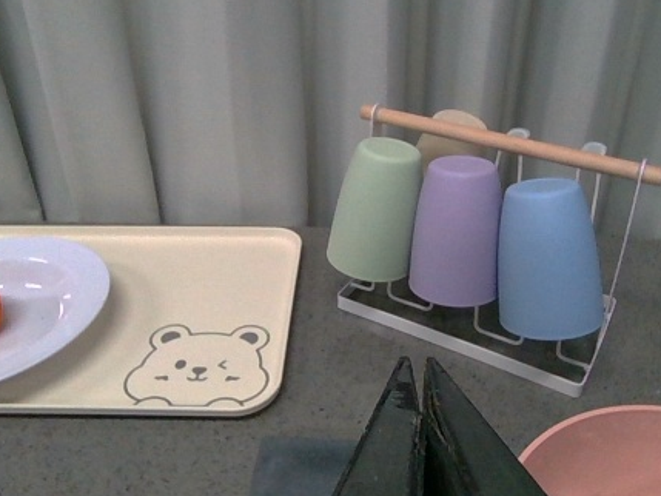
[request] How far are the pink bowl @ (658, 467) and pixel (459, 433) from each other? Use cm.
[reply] Around 32.5 centimetres.
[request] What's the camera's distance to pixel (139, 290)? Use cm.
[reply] 61.9 centimetres, roughly.
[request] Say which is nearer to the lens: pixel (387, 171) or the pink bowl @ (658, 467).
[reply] The pink bowl @ (658, 467) is nearer.
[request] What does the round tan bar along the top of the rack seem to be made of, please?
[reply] It seems to be made of wood.
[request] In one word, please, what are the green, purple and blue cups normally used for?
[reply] Drinking
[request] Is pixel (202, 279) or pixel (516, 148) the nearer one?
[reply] That's pixel (516, 148).
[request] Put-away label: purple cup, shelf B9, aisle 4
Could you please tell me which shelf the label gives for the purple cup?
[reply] Shelf B9
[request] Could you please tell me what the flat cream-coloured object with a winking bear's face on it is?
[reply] A serving tray
